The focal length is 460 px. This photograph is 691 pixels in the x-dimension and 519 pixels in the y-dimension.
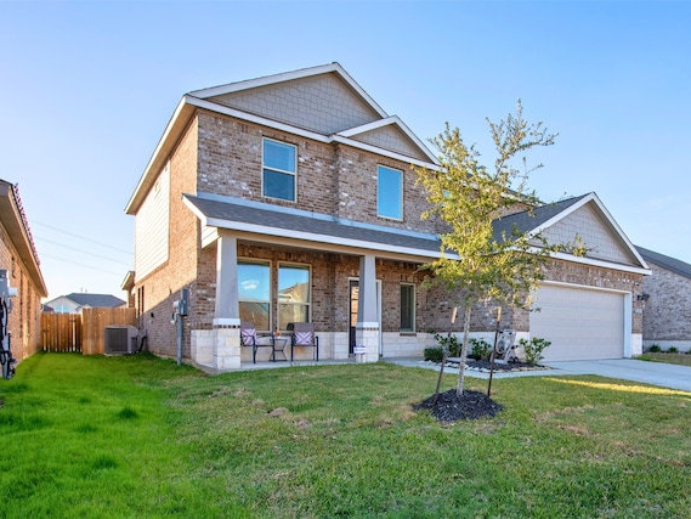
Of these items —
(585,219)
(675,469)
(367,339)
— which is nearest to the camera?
(675,469)

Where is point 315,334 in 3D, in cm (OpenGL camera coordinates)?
(-83, -205, -1244)

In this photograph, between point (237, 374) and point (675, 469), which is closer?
point (675, 469)

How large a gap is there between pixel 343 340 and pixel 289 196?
4282 millimetres

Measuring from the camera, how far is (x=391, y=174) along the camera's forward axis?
1450cm

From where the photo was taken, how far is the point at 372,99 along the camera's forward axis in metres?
14.8

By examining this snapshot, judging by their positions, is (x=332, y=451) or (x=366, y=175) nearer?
(x=332, y=451)

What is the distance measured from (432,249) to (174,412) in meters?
8.65

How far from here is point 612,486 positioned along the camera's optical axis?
368 cm

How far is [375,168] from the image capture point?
1401 centimetres

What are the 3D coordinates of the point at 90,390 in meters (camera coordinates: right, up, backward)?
(-4.36, -2.24, -7.81)

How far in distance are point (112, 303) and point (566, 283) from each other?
200 feet

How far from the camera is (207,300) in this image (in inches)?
435

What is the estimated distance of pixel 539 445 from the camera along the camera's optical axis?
4.73 metres

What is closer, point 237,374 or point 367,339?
point 237,374

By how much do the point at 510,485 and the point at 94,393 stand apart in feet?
22.0

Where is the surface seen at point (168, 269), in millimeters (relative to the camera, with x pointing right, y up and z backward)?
(-5524, -300, -14233)

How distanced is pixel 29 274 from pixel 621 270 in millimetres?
21391

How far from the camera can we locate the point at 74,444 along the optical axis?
4464 millimetres

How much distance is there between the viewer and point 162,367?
11535 mm

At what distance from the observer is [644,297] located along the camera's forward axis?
17.7 m

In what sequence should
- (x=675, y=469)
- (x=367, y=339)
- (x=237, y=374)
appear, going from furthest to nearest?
1. (x=367, y=339)
2. (x=237, y=374)
3. (x=675, y=469)

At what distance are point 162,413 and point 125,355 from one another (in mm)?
11323
